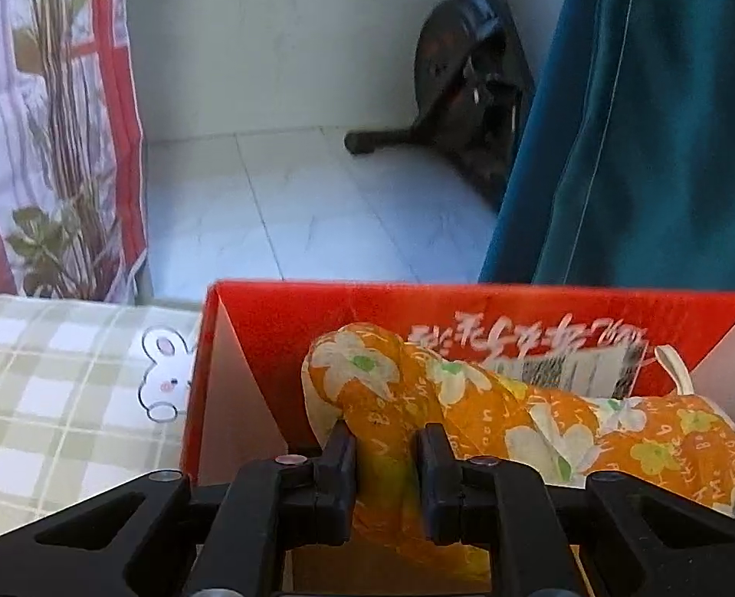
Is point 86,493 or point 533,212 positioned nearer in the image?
point 86,493

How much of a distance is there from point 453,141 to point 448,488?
168.7 cm

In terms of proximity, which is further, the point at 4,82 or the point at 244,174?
the point at 244,174

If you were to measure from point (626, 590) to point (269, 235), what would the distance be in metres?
1.411

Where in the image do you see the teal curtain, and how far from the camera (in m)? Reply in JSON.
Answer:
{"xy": [703, 12], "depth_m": 0.297}

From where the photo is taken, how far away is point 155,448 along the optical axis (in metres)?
0.323

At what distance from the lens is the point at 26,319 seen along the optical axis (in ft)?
1.303

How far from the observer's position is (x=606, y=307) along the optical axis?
0.902ft

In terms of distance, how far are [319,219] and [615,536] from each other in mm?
1461

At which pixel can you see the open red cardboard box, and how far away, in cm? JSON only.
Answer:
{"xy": [473, 303], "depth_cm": 26.5}

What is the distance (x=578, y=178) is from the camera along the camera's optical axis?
0.379 meters

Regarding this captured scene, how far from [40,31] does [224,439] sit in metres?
0.577

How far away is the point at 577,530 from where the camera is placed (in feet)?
0.285

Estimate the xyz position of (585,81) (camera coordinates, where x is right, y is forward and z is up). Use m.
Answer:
(0.144, 0.344, 0.145)

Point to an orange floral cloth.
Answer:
(519, 426)

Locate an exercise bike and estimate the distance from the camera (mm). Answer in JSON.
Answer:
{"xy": [465, 66], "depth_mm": 1448}

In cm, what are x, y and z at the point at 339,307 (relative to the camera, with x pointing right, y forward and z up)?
(-1.2, 25.9, -0.4)

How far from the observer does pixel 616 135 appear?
1.195ft

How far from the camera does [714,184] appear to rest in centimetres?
37.9

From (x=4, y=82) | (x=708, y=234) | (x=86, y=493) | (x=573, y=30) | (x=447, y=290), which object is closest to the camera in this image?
(x=447, y=290)

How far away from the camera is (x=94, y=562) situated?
0.064 meters
